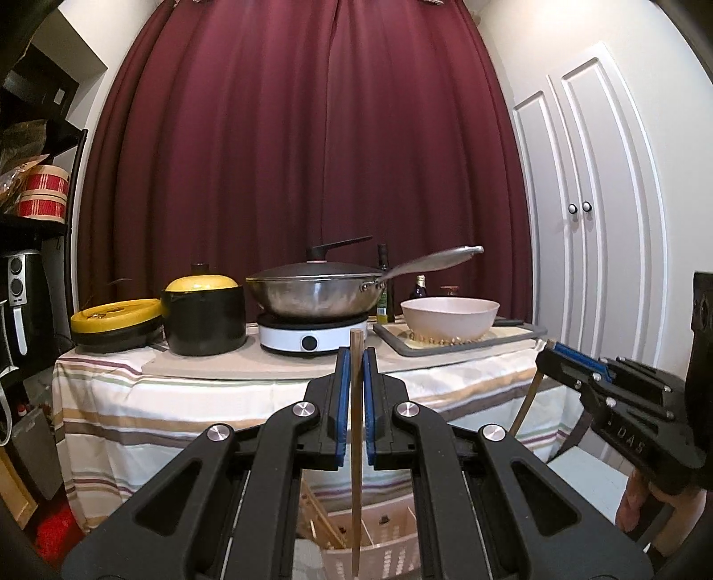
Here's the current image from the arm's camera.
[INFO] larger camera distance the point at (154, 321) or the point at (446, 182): point at (446, 182)
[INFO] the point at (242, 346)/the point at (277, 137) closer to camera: point at (242, 346)
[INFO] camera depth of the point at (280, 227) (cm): 89.2
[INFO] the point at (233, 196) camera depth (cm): 84.7
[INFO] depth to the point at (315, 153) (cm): 85.8
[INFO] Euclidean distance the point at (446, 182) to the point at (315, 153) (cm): 49.8
